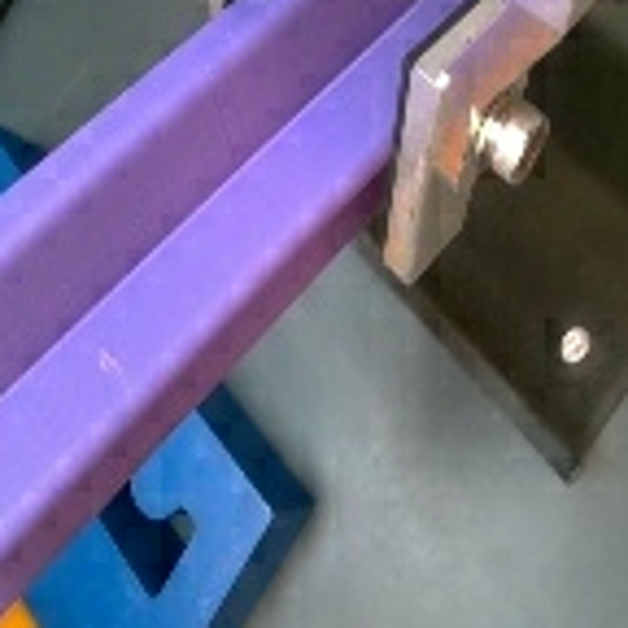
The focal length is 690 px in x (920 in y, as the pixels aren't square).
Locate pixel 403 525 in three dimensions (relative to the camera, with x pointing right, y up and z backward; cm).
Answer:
(3.9, -6.9, -30.0)

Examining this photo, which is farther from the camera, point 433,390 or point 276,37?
point 433,390

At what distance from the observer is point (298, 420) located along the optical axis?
32.1 centimetres

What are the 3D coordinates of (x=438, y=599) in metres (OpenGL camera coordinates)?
(0.052, -0.090, -0.292)

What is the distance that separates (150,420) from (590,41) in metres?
0.209

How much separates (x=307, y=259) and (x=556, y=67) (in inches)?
6.84

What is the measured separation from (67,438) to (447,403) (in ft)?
0.685

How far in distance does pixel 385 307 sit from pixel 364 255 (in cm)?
6.1

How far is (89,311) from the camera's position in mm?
128

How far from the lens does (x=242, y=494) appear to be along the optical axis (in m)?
0.273

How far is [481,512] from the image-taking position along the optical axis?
0.289 metres

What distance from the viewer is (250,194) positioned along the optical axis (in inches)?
5.52

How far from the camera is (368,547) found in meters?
0.304

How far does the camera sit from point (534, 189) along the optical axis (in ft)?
0.940

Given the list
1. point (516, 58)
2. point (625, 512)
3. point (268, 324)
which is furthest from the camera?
point (625, 512)

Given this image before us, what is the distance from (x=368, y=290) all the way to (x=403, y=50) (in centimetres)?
16.1

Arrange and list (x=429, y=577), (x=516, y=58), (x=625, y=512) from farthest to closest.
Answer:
1. (x=429, y=577)
2. (x=625, y=512)
3. (x=516, y=58)

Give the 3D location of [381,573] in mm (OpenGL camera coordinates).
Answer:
(29, -85, -301)

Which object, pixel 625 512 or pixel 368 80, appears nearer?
pixel 368 80

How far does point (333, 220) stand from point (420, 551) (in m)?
0.184

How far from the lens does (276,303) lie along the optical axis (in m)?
0.142

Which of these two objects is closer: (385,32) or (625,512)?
(385,32)

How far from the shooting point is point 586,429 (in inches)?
10.71
